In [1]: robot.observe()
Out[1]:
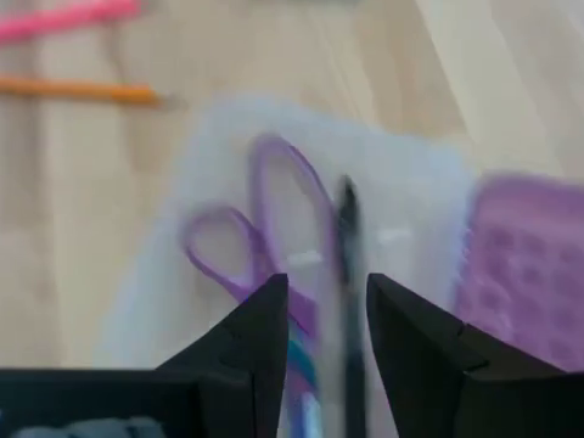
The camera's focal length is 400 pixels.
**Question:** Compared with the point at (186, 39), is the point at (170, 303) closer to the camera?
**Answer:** Yep.

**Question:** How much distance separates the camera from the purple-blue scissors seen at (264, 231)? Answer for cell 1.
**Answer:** 202 millimeters.

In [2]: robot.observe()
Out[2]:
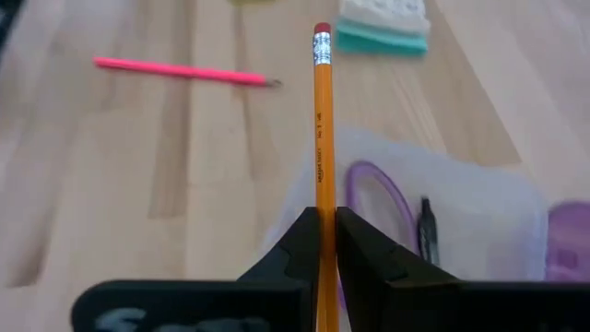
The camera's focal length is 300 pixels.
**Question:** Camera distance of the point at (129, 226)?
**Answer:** 202 millimeters.

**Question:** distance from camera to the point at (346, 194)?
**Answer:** 204 millimeters.

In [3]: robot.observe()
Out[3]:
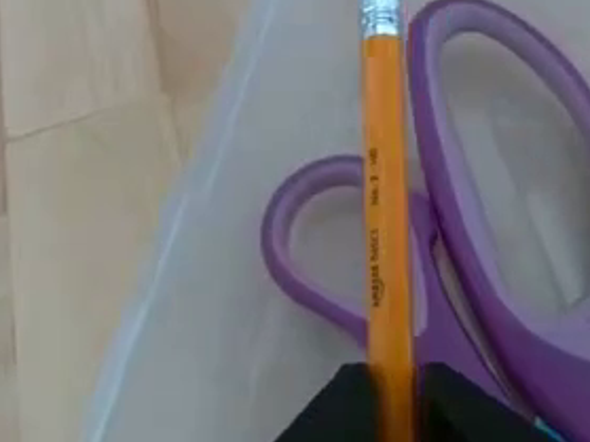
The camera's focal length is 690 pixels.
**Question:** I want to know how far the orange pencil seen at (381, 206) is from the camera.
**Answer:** 112 millimeters.

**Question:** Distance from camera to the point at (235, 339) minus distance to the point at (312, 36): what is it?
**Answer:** -26 millimeters.

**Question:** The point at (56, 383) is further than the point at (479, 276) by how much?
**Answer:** 26 millimeters.

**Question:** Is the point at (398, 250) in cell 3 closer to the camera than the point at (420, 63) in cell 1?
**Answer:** Yep.

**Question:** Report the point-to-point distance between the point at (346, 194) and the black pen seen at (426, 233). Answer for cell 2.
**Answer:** 56 millimeters.

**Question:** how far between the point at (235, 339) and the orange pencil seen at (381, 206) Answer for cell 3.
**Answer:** 57 millimeters.

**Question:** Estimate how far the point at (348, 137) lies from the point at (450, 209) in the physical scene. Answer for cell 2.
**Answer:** 85 millimeters.

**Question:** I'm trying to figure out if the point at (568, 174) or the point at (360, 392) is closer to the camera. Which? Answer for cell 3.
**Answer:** The point at (360, 392).

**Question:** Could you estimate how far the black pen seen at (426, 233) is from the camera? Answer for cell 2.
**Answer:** 183 millimeters.

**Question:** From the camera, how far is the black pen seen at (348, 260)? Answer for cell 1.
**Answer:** 198 millimeters.

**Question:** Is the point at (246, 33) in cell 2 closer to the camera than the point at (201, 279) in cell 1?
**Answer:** Nope.

